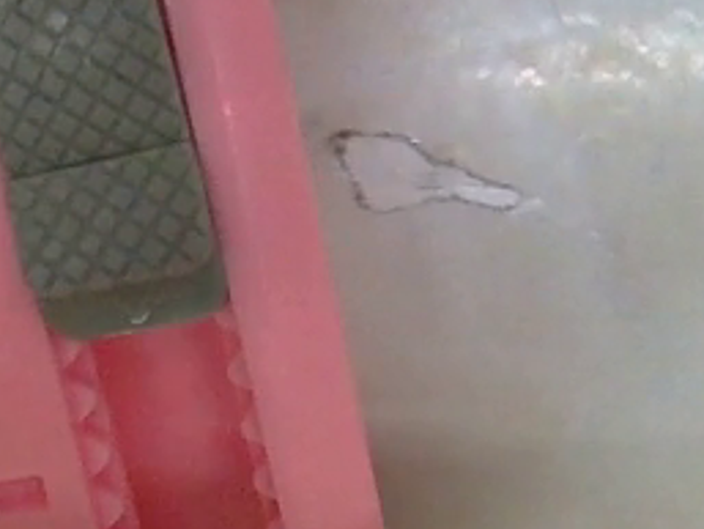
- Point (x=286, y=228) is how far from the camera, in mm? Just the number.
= 74
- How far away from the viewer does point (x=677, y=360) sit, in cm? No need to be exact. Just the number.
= 10
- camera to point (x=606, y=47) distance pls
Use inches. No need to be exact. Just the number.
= 4
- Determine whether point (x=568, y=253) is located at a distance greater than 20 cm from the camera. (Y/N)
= N
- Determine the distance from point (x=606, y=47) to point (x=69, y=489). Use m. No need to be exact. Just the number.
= 0.06
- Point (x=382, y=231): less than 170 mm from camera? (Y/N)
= Y
